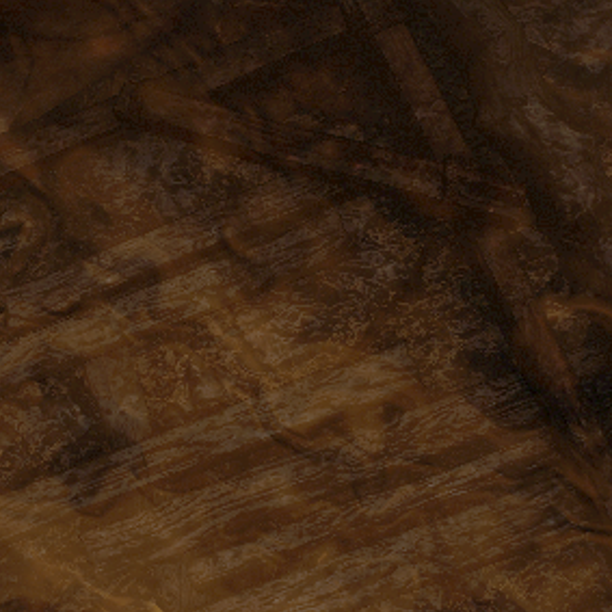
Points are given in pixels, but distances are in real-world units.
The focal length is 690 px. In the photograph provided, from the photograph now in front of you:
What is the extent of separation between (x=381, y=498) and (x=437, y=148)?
1658 millimetres

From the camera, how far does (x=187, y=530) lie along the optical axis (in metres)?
3.41

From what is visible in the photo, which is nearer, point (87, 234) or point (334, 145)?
point (334, 145)

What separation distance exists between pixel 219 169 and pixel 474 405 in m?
1.93

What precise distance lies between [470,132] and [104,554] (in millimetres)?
2752

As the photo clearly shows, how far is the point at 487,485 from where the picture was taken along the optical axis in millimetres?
3498

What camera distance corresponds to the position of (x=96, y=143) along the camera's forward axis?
11.2 ft

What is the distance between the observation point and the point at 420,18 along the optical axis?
12.8ft

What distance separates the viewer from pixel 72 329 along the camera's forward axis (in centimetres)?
346

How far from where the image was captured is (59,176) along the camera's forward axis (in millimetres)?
4110

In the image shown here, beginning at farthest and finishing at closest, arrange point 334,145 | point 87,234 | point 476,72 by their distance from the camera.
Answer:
point 87,234 > point 476,72 > point 334,145

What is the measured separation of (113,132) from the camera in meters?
3.39

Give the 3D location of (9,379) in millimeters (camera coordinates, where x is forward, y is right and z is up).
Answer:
(3425, -1545, -386)

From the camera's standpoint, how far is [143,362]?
383 cm

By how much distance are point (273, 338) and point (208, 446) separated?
2.20ft

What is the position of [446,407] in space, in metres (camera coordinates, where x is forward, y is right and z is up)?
(3.51, 0.61, -0.46)

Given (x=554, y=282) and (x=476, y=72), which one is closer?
(x=476, y=72)

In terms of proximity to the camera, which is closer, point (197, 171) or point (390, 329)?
point (390, 329)

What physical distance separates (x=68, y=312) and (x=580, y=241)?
8.01 feet

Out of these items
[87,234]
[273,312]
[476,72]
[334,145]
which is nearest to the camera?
[334,145]

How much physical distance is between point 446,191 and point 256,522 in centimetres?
177

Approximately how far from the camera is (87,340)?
3.46 m

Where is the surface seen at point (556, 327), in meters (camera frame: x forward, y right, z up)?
(4.11, 1.29, -0.09)
